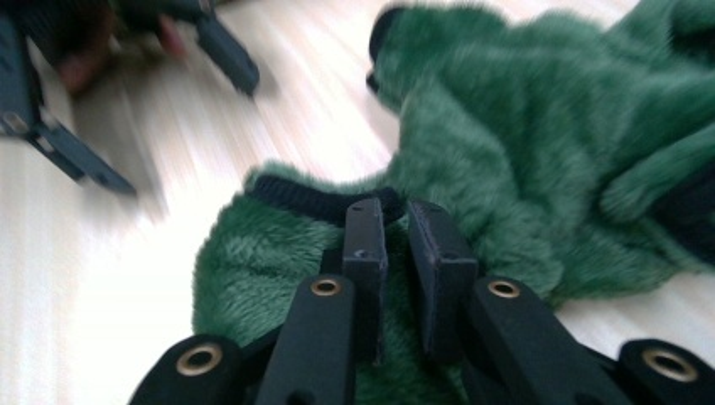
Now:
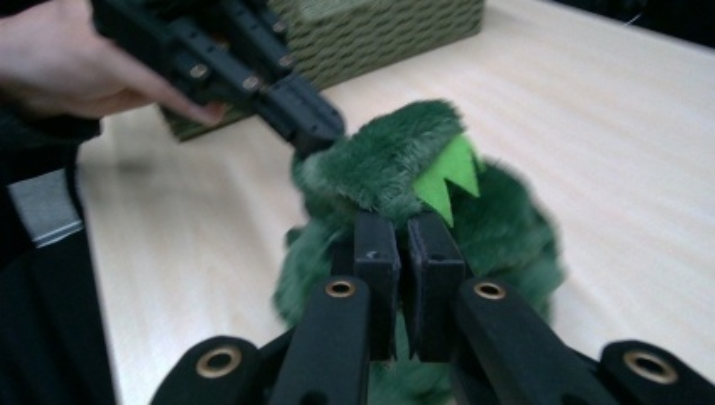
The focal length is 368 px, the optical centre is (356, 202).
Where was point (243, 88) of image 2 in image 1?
moved
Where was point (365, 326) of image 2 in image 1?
on the gripper
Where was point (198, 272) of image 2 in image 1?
[109, 225]
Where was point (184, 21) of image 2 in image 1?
out of view
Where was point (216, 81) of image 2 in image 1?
moved
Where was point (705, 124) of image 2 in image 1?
out of view
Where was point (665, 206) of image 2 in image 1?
out of view
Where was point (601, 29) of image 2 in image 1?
out of view
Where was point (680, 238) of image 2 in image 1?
out of view
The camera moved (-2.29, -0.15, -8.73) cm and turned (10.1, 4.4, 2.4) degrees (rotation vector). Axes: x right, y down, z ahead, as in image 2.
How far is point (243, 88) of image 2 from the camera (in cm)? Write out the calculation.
Same point in image 1: it moved, so can't triangulate
Depth ≈ 17.0 cm
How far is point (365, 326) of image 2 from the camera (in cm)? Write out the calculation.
Same point in image 1: it moves with the camera, so can't triangulate
Depth ≈ 6.0 cm
